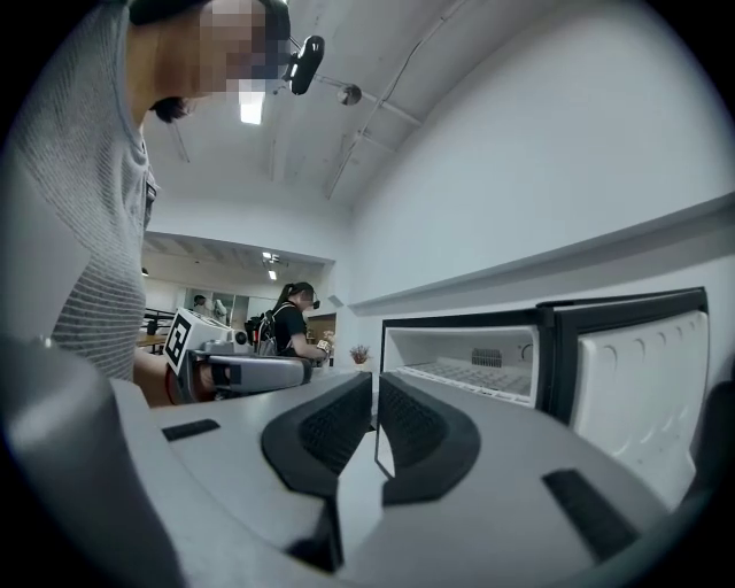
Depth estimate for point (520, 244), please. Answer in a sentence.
The camera is separated from point (520, 244) by 0.60 meters.
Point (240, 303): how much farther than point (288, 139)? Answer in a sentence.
From the camera, point (240, 303) is more distant than point (288, 139) by 3.08 meters.
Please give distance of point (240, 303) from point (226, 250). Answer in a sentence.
The actual distance between point (240, 303) and point (226, 250) is close to 1.67 meters.
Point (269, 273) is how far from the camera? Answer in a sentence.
The distance between the lens and point (269, 273) is 4.82 meters.
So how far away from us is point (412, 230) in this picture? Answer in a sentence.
Relative to the camera, point (412, 230) sits at a depth of 1.29 meters.
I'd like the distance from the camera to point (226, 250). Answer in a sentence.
Looking through the camera, point (226, 250) is about 4.32 meters away.
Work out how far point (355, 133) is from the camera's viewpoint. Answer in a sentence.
Relative to the camera, point (355, 133) sits at a depth of 1.41 meters.
